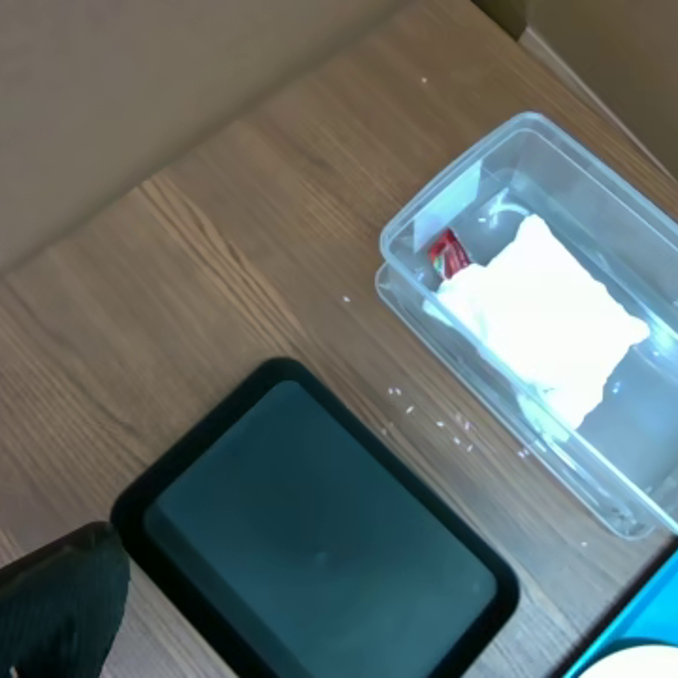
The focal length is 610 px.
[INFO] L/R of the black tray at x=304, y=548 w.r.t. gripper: Left.
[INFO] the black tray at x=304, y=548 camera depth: 48.3 cm.
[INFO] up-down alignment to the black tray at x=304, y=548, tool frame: 28.7 cm down.
